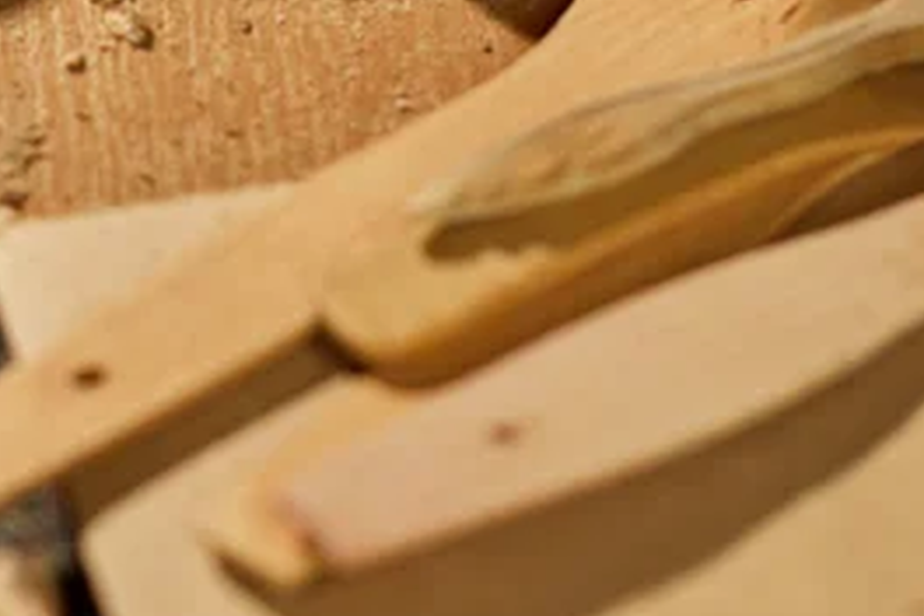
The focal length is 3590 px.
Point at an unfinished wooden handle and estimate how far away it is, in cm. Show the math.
Location: (666, 124)
Endpoints: (425, 218), (915, 29)
Size in pixels = √((915 − 425)² + (218 − 29)²) = 525 px
Real size ≈ 11.6 cm
Distance = focal length × real size ÷ size in pixels = 3590 × 11.6 ÷ 525 = 79.3 cm
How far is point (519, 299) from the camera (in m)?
0.784
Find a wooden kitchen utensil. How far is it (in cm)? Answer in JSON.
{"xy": [372, 183], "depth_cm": 81.4}
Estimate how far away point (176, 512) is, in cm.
75.2
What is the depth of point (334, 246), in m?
0.798
